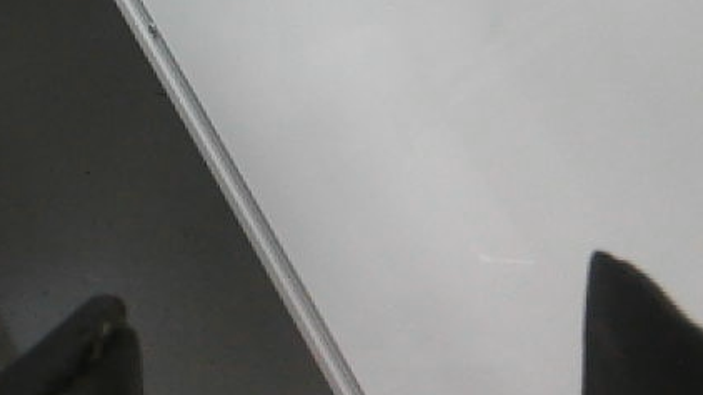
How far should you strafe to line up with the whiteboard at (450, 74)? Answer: Right by 40 millimeters
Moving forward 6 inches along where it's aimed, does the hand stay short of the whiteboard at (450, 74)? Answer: Yes
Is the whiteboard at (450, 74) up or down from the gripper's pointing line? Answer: Down
